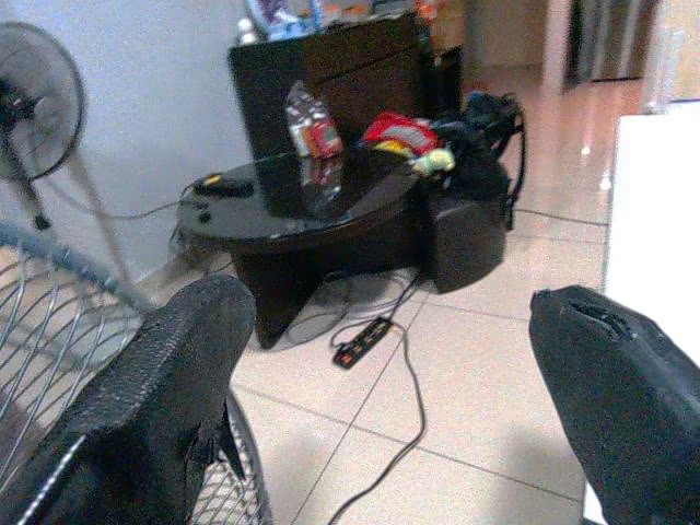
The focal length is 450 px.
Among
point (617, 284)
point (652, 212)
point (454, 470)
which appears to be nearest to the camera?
point (617, 284)

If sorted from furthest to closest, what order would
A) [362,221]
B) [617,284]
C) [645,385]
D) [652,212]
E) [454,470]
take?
[362,221], [454,470], [652,212], [617,284], [645,385]

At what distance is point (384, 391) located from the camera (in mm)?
1043

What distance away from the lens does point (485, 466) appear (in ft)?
2.83

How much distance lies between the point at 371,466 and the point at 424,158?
2.594 feet

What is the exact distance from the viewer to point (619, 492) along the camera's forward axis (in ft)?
0.23

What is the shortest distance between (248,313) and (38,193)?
144.8 cm

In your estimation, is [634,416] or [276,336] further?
[276,336]

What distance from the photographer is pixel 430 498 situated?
82.4cm

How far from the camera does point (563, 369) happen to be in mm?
85

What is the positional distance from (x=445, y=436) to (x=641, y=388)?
93.5cm

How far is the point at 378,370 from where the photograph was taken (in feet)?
3.62

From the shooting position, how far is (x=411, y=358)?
112.2 cm

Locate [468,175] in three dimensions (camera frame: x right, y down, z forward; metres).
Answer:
(0.314, -0.237, 1.224)

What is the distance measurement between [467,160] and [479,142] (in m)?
0.05

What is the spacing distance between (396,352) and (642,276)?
83.1 centimetres

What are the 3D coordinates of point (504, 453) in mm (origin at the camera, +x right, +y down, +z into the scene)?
(298, 378, 880)

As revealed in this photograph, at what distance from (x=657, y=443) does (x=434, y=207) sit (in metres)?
1.20

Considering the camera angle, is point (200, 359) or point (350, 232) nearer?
point (200, 359)

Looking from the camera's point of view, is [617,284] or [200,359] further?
[617,284]

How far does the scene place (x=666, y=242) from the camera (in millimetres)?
384

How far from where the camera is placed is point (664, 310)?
31.1 cm

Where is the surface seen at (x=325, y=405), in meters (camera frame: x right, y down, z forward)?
(-0.067, 0.336, 1.049)
